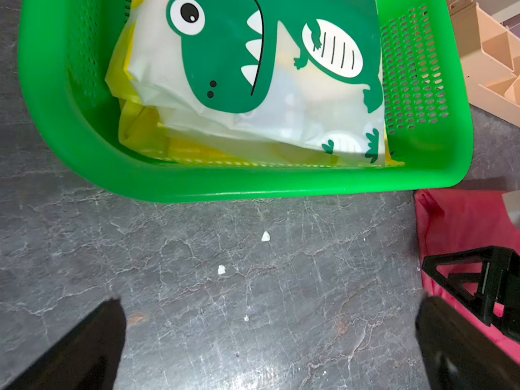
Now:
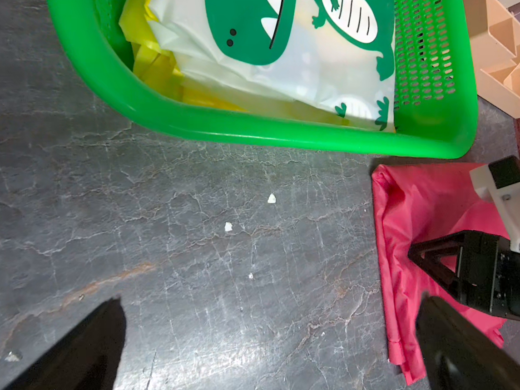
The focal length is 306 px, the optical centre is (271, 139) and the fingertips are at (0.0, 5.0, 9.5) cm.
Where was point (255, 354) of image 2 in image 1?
out of view
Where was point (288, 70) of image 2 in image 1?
[271, 114]
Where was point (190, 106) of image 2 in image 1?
[166, 170]
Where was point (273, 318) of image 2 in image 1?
[271, 361]
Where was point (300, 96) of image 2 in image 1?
[285, 138]
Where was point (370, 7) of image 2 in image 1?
[354, 41]
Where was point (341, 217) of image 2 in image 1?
[339, 248]
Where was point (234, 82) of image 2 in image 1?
[217, 131]
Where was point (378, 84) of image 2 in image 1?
[366, 117]
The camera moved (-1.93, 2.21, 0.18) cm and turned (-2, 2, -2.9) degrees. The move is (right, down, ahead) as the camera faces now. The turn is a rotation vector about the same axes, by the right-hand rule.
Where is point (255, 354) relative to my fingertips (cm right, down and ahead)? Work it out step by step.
Same point in image 1: out of view, so can't triangulate
Estimated depth ≈ 24.8 cm
Right of the camera ≈ -1.3 cm
Down from the camera ≈ 16.3 cm
From the fingertips = (right, down, depth) - fingertips = (-1.3, 16.3, 24.8) - (0.0, 5.0, 9.5) = (-1.3, 11.3, 15.3) cm
Would the fingertips close on that exact spot? no
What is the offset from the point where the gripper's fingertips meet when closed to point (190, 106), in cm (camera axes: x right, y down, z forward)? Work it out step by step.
Same point in image 1: (166, 170)
Lens distortion: small, but non-square pixels can throw off triangulation
Estimated depth ≈ 15.4 cm
Right of the camera ≈ -4.1 cm
Down from the camera ≈ -1.5 cm
From the fingertips = (right, down, depth) - fingertips = (-4.1, -1.5, 15.4) - (0.0, 5.0, 9.5) = (-4.1, -6.5, 5.9) cm
Would the fingertips close on that exact spot? no
